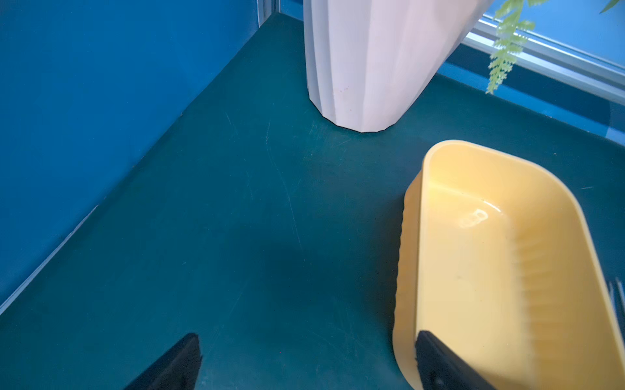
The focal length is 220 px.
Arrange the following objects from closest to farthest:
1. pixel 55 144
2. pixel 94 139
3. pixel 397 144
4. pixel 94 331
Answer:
1. pixel 94 331
2. pixel 55 144
3. pixel 94 139
4. pixel 397 144

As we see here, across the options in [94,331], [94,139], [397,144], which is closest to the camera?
[94,331]

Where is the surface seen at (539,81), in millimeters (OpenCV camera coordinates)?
(378, -181, 359)

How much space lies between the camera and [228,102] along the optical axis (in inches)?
11.92

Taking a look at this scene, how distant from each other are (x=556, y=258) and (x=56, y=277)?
1.530ft

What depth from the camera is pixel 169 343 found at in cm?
18.1

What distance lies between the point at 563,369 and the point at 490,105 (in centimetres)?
33.8

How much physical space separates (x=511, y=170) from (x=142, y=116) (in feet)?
1.422

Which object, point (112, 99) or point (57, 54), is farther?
point (112, 99)

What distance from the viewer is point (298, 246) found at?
0.742 ft

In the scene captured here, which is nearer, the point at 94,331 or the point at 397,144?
the point at 94,331

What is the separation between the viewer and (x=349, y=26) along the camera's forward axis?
199 millimetres

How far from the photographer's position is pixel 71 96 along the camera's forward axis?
205 millimetres

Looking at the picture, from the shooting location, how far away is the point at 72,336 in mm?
177

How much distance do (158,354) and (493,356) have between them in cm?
29.7

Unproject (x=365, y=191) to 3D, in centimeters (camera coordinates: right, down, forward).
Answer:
(6.5, -0.7, 26.2)

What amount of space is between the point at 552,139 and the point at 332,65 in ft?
1.226

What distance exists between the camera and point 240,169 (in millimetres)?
258

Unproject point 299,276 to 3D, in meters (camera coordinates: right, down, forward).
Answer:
(-0.011, 0.072, 0.215)

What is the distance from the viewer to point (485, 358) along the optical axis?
20.2 cm

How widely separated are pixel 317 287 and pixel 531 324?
0.710ft

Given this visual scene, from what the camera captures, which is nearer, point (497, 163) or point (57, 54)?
point (57, 54)

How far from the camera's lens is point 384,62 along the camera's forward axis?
0.715 ft
